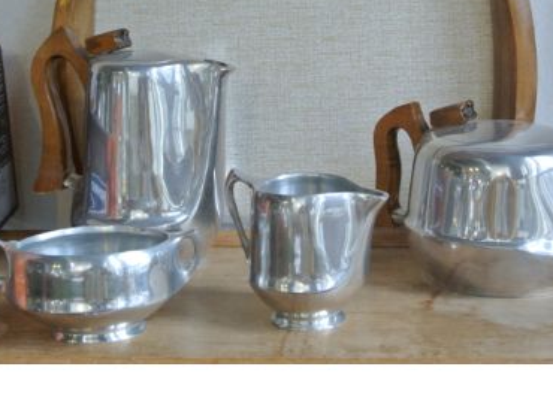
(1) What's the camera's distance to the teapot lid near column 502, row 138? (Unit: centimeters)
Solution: 128.9
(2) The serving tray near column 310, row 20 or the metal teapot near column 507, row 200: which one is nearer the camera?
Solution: metal teapot
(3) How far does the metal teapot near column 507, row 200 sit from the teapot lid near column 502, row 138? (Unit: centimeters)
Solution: 6.9
